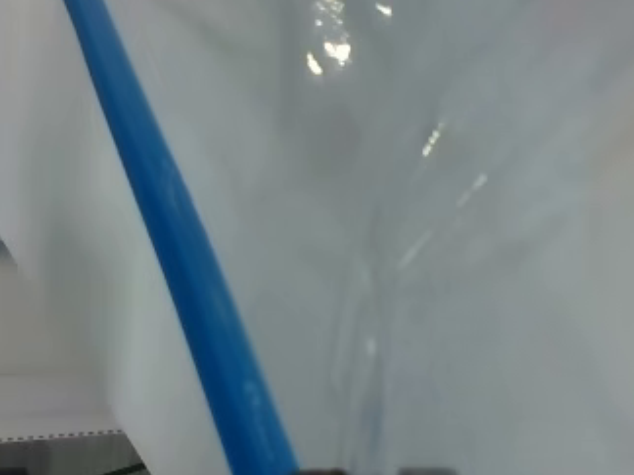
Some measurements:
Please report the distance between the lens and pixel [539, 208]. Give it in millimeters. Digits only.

317

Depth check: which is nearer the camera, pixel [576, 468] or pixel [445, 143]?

pixel [576, 468]

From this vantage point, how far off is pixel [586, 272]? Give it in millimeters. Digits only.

303

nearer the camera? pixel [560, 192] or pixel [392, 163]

pixel [560, 192]

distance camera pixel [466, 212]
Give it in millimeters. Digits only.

337

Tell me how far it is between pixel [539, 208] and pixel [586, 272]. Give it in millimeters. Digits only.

24

